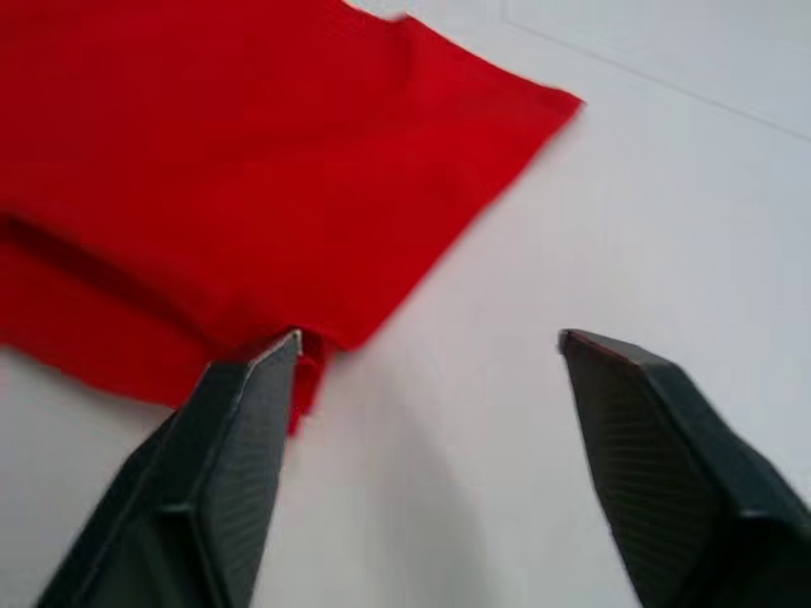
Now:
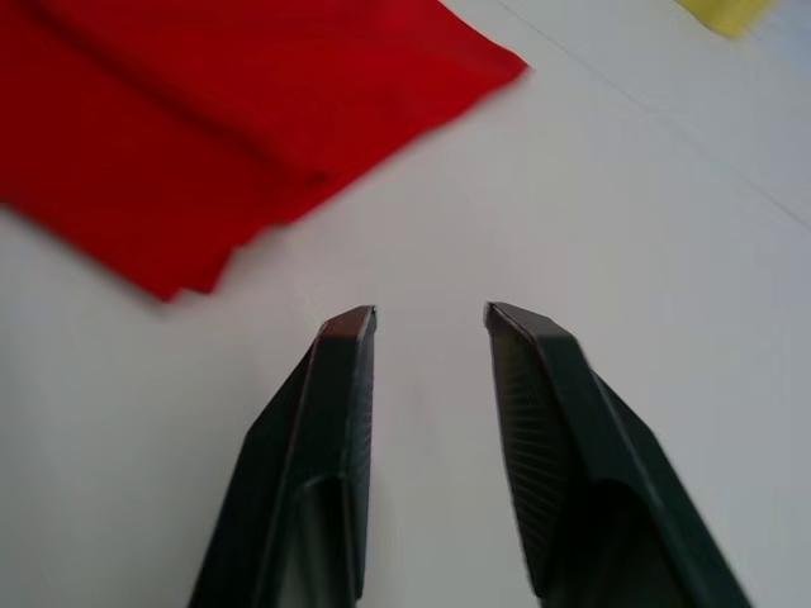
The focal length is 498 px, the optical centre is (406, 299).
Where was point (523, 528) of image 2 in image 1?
on the gripper
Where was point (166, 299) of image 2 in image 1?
hidden
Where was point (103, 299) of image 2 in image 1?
hidden
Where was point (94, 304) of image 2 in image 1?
hidden
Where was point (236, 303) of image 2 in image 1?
hidden
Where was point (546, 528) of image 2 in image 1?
on the gripper
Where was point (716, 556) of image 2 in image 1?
on the gripper
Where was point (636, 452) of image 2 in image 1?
on the gripper
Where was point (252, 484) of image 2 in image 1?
on the gripper
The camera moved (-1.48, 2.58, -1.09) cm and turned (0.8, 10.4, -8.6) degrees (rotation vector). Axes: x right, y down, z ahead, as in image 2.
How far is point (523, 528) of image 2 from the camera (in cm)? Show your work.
Same point in image 1: it moves with the camera, so can't triangulate
Depth ~ 7.3 cm
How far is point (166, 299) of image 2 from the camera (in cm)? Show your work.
Same point in image 1: hidden, so can't triangulate
Depth ~ 13.3 cm
